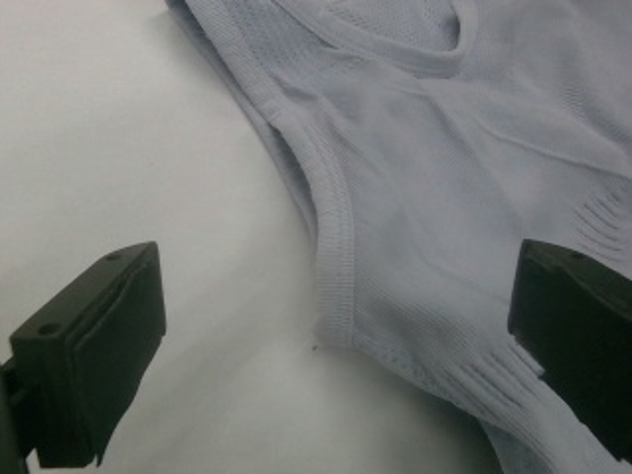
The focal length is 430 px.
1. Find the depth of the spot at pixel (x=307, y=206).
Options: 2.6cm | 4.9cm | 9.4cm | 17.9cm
17.9cm
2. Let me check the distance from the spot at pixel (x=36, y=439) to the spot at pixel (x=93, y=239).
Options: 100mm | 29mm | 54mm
100mm
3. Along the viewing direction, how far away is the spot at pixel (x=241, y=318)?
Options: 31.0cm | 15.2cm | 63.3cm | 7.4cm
15.2cm
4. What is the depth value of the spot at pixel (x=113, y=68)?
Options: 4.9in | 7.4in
7.4in
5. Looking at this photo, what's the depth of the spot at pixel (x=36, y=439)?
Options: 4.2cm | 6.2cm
6.2cm
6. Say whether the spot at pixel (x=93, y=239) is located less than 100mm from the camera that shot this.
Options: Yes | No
No
